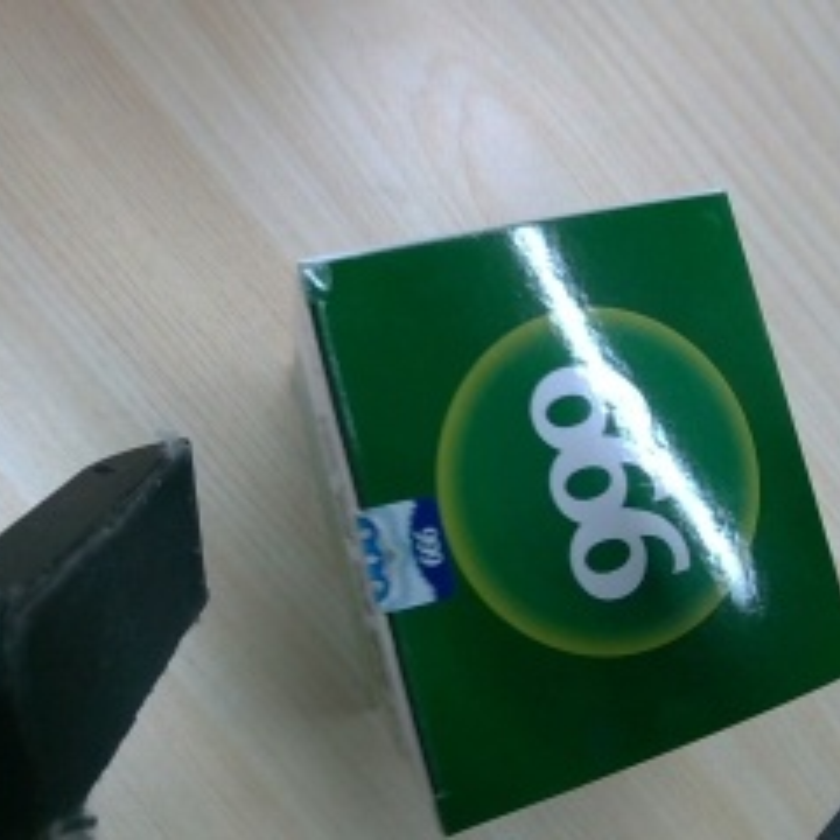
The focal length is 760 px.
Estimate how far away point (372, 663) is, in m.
0.18
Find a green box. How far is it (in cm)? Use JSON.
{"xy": [572, 481], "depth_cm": 11.6}
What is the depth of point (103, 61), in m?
0.18
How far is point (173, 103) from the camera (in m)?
0.19
